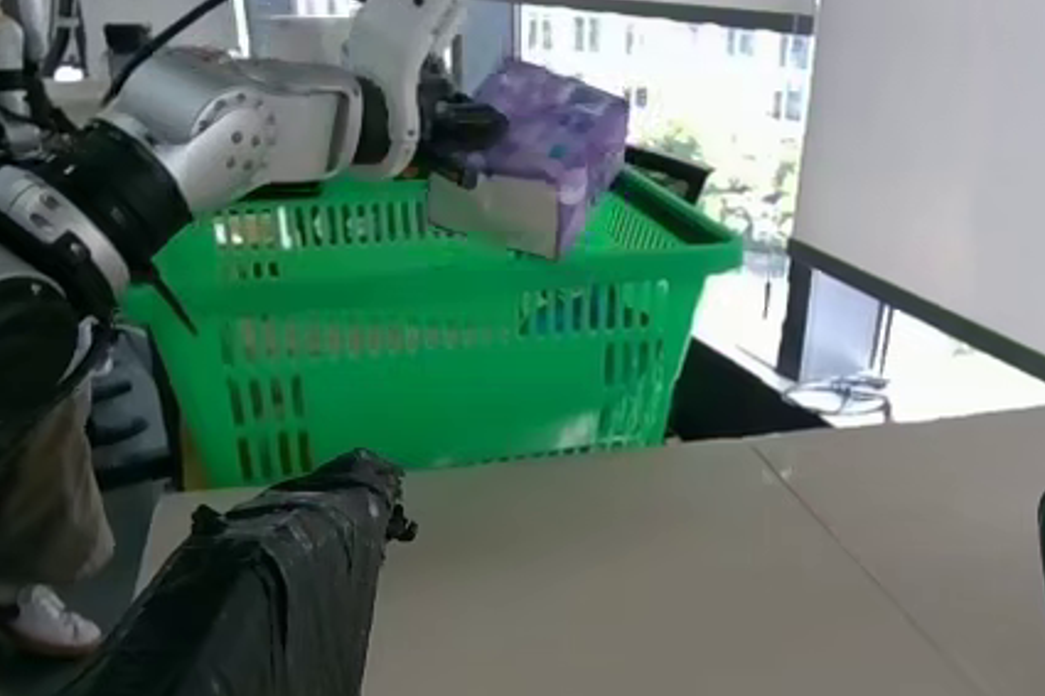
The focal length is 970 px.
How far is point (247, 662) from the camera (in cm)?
6.5
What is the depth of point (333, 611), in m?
0.083
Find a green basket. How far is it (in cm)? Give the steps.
Pixel: (561, 377)
Endpoints: (159, 344), (700, 292)
Size in pixels = √((700 − 159)² + (344 − 292)²) = 543 px
Physical size ≈ 32.6 cm
Depth = focal length × physical size ÷ size in pixels = 970 × 32.6 ÷ 543 = 58.2 cm
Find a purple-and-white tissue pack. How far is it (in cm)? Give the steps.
Pixel: (529, 195)
Endpoints: (499, 239), (566, 77)
Size in pixels = √((566 − 499)² + (239 − 77)²) = 175 px
Physical size ≈ 11.0 cm
Depth = focal length × physical size ÷ size in pixels = 970 × 11.0 ÷ 175 = 61.0 cm
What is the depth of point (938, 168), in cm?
104.3
